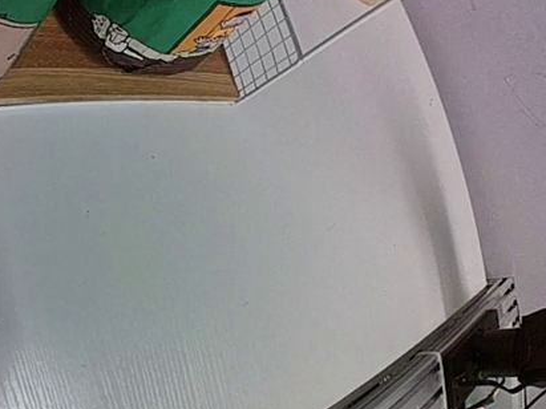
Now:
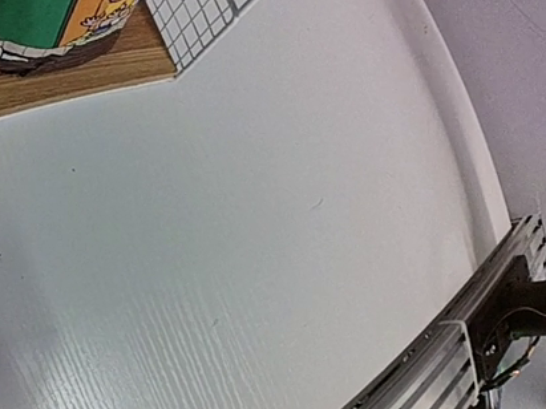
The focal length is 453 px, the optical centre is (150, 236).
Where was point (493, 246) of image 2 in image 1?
[468, 298]
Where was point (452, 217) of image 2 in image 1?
[436, 263]
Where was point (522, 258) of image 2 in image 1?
[494, 312]
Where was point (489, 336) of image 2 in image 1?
[460, 372]
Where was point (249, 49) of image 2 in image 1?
[291, 92]
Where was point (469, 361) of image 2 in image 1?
[441, 390]
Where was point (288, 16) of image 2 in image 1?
[323, 72]
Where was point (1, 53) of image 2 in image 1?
[125, 48]
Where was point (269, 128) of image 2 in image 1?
[300, 157]
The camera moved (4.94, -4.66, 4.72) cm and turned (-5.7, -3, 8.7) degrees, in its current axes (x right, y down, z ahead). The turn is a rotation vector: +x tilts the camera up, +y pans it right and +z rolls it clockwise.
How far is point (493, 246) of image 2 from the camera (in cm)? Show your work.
Match in image 1: (468, 298)
Lens distortion: too large to triangulate
Estimated depth ≈ 45.0 cm
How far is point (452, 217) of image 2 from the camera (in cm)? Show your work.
Match in image 1: (436, 263)
Lens distortion: too large to triangulate
Estimated depth ≈ 40.7 cm
